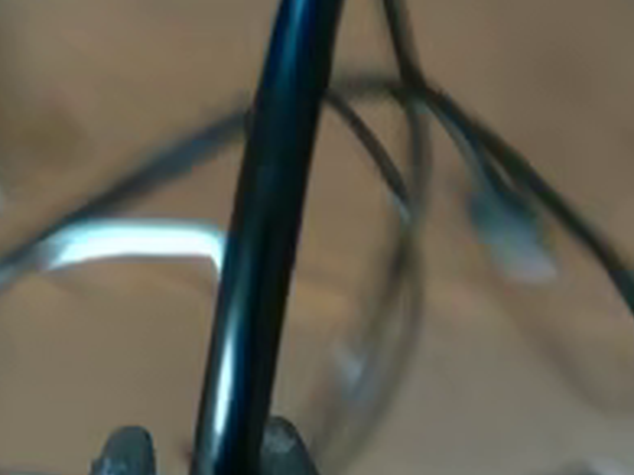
Input: Quick one: depth of the spot at (76, 463)? (in millimeters) Reply in plain English.
Output: Relative to the camera, the spot at (76, 463) sits at a depth of 467 mm.
Input: need distance the spot at (395, 8) to the spot at (547, 450)
(in millimeters) Reply in plain English.
Output: A string stretched from the spot at (395, 8) to the spot at (547, 450) would measure 177 mm.
Input: The spot at (554, 76) is how far from the spot at (573, 167)? (in millimeters) Reply in plain English.
Output: The real-world distance between the spot at (573, 167) and the spot at (554, 76) is approximately 35 mm.
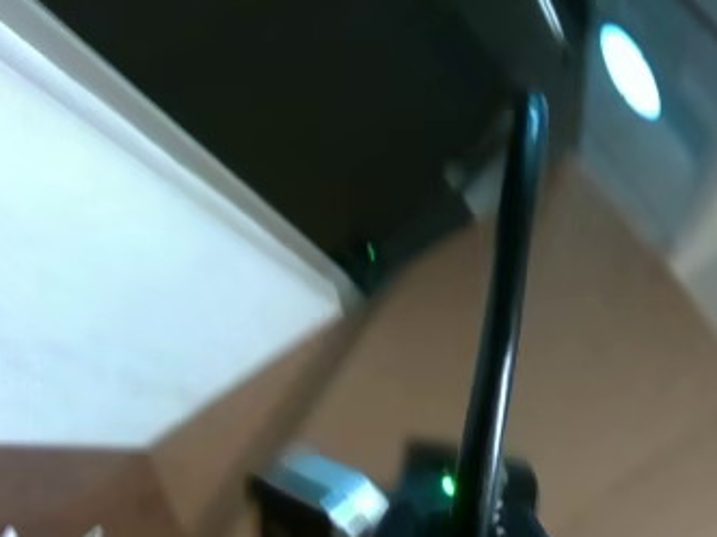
Input: Quick one: depth of the spot at (692, 106)? (in millimeters) Reply in plain English.
Output: Relative to the camera, the spot at (692, 106) sits at a depth of 2537 mm.
Input: need distance the spot at (85, 182) to the spot at (521, 415)
(in millimeters) Reply in plain English.
Output: A string stretched from the spot at (85, 182) to the spot at (521, 415) would measure 635 mm.
Input: The spot at (115, 95) is how far from the spot at (24, 449)? (in millimeters) Reply in plain English.
Output: The real-world distance between the spot at (24, 449) and the spot at (115, 95) is approximately 501 mm.
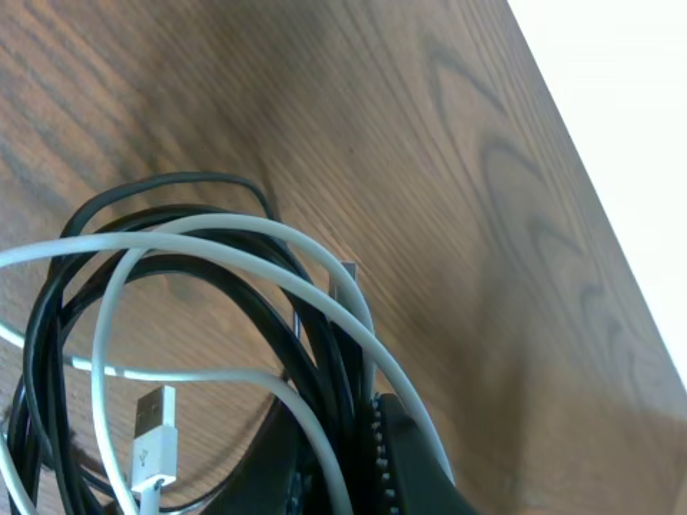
Input: Quick one: depth of the spot at (437, 119)? (in millimeters) Reply in plain English.
Output: Relative to the camera, the spot at (437, 119) sits at a depth of 354 mm.
Input: need distance the spot at (677, 369) to the spot at (302, 140)
(in millimeters) Reply in plain English.
Output: A string stretched from the spot at (677, 369) to the spot at (302, 140) would measure 745 mm.
Input: The spot at (541, 295) is how far from the spot at (629, 472)? (in millimeters) Reply in plain English.
Output: The real-world distance between the spot at (629, 472) and the spot at (541, 295) is approximately 389 mm.
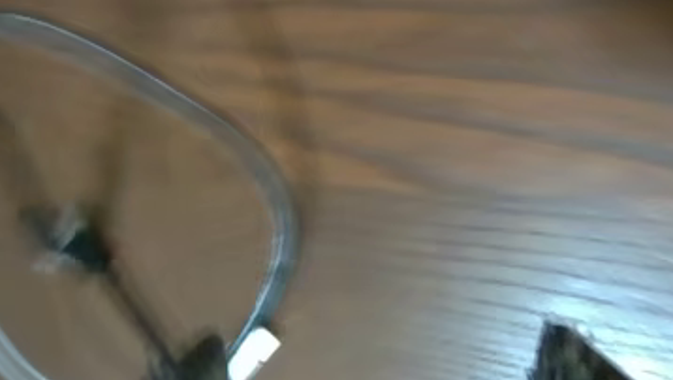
Input: Quick one: depth of the spot at (220, 260)? (in millimeters) Reply in plain English.
Output: Relative to the camera, the spot at (220, 260) sits at a depth of 252 mm.
Input: need distance the spot at (220, 322) to the spot at (220, 260)
(in millimeters) Reply in plain English.
Output: A string stretched from the spot at (220, 322) to the spot at (220, 260) would measure 28 mm.
Input: The spot at (245, 285) is how far from the spot at (220, 222)? (in millimeters) Reply in plain English.
Output: The real-world distance between the spot at (220, 222) and the spot at (245, 285) is approximately 27 mm.
